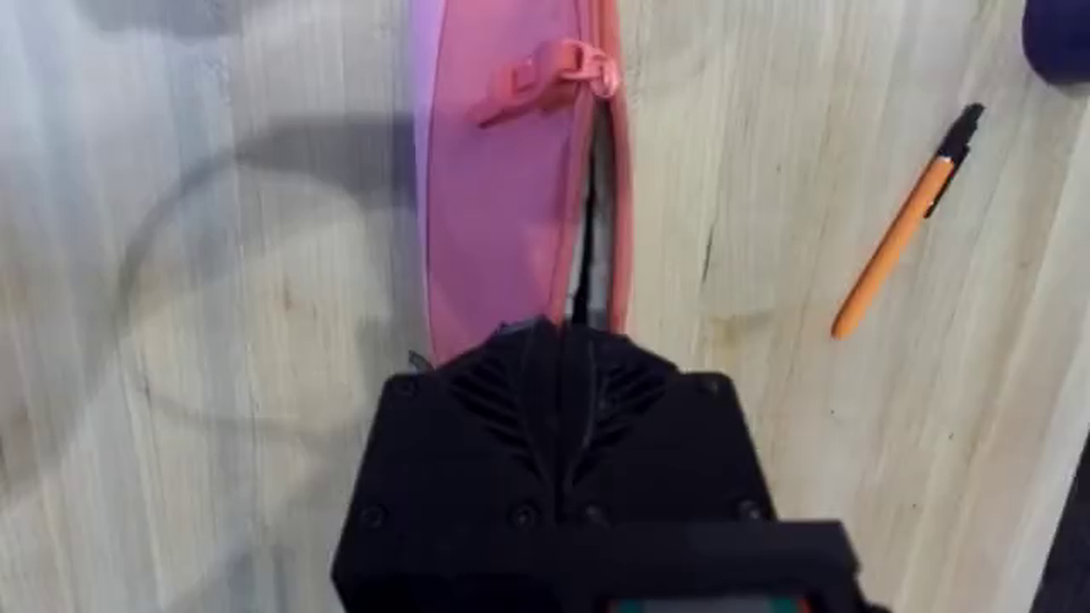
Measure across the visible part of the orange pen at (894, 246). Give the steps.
True size ≈ 14.7 cm
Endpoints: (838, 338), (981, 104)
Apparent size = √((981 − 838)² + (338 − 104)²) = 274 px
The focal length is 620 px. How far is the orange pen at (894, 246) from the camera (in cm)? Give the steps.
Distance from the camera = focal length × true size / apparent size = 620 × 14.7 / 274 = 33.3 cm
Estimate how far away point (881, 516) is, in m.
0.42
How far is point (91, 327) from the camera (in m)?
0.27
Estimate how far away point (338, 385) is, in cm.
30.6
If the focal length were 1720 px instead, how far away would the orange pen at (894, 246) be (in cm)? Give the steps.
Distance from the camera = focal length × true size / apparent size = 1720 × 14.7 / 274 = 92.3 cm
